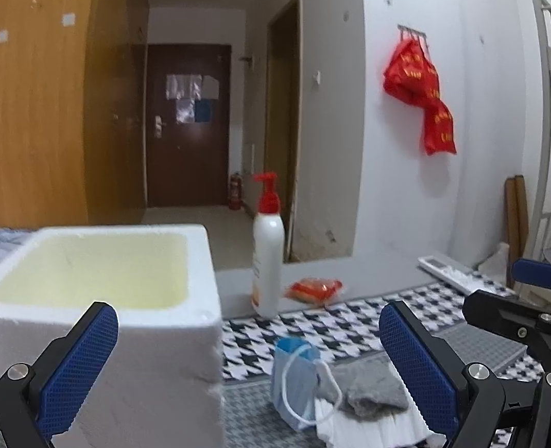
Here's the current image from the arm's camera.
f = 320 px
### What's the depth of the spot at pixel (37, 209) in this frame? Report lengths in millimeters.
Around 1152 millimeters.

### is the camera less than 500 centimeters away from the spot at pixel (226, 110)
Yes.

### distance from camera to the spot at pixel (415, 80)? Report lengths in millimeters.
Around 1266 millimeters.

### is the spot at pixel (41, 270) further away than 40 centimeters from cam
No.

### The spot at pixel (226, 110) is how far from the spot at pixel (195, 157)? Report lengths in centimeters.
Around 69.4 centimeters.

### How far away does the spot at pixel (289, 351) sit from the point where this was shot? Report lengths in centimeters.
Around 24.8 centimeters.

